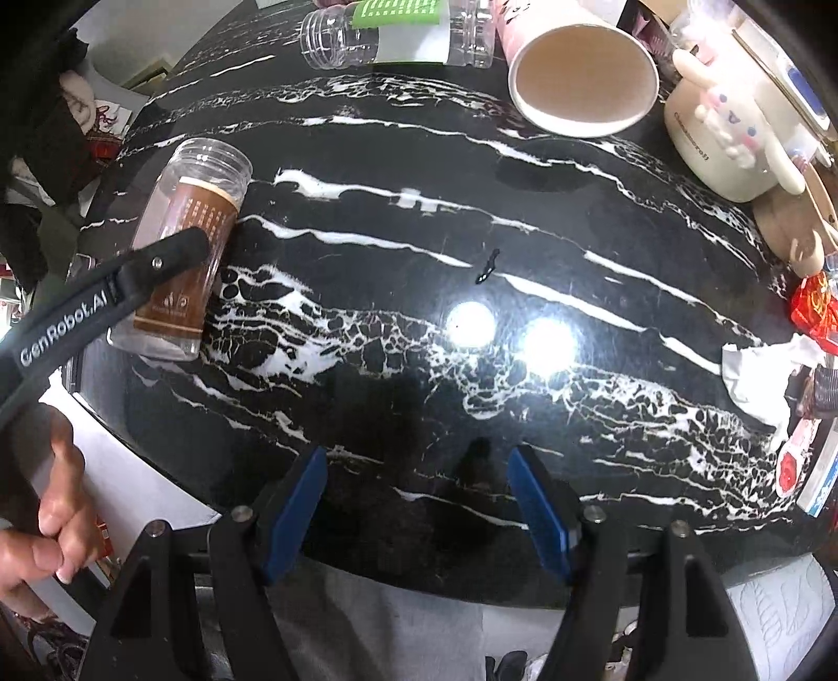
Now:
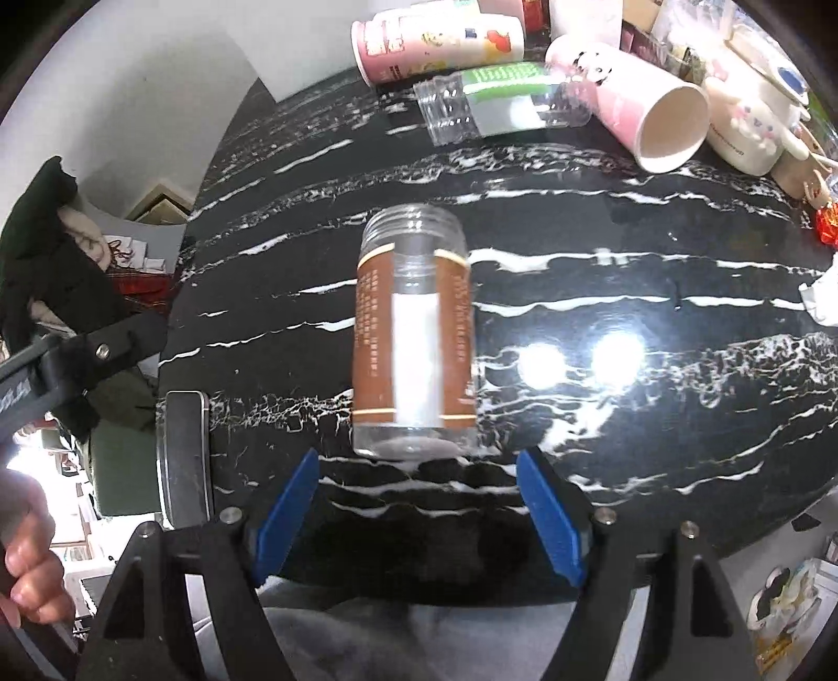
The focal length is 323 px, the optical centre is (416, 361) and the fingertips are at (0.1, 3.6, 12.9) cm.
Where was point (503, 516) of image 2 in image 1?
[218, 423]
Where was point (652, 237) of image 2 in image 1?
[492, 193]
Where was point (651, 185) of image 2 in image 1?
[538, 143]
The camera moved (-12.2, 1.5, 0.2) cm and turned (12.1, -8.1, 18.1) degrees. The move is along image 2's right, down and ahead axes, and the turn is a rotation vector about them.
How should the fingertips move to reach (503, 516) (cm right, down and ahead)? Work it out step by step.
In image 1: (218, 423)
Lens distortion: too large to triangulate
Estimated depth ≈ 16.4 cm
Right of the camera ≈ 4.9 cm
Down from the camera ≈ 8.8 cm
Offset = (right, down, depth) - fingertips = (4.9, 8.8, 16.4) - (0.1, 3.6, 12.9) = (4.8, 5.2, 3.5) cm
Between the fingers? no
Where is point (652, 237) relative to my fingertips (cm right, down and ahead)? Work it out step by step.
In image 1: (492, 193)
Lens distortion: too large to triangulate
Estimated depth ≈ 16.4 cm
Right of the camera ≈ 16.1 cm
Down from the camera ≈ -8.5 cm
Offset = (right, down, depth) - fingertips = (16.1, -8.5, 16.4) - (0.1, 3.6, 12.9) = (16.0, -12.1, 3.5) cm
Between the fingers? no
